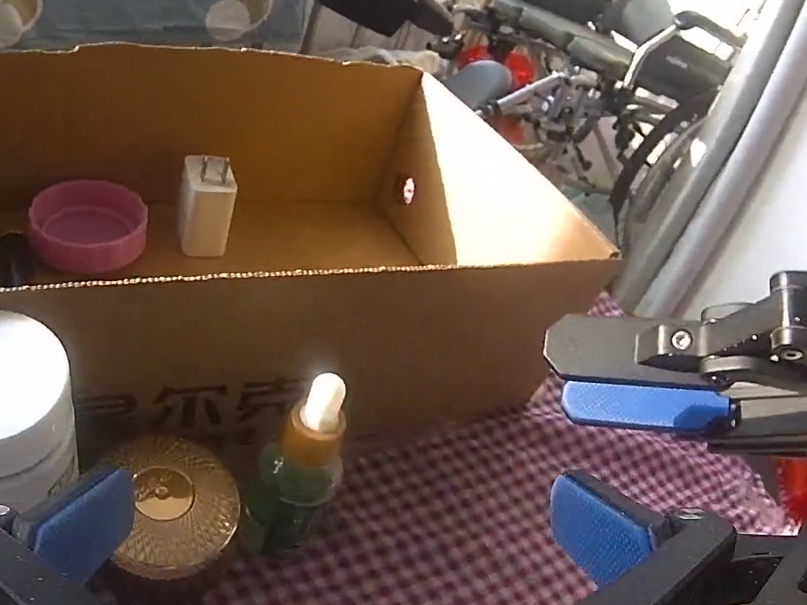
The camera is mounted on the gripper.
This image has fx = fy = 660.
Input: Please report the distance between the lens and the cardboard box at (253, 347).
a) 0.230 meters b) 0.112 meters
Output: a)
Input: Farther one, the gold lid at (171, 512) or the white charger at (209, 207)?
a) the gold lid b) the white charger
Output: b)
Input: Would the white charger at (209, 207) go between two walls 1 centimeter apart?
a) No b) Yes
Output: a)
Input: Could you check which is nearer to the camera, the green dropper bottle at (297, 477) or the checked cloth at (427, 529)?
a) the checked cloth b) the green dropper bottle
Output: b)
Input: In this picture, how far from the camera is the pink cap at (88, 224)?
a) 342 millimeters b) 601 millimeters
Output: a)
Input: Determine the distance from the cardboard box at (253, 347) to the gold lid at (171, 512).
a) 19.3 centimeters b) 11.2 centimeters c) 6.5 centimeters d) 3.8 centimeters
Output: c)
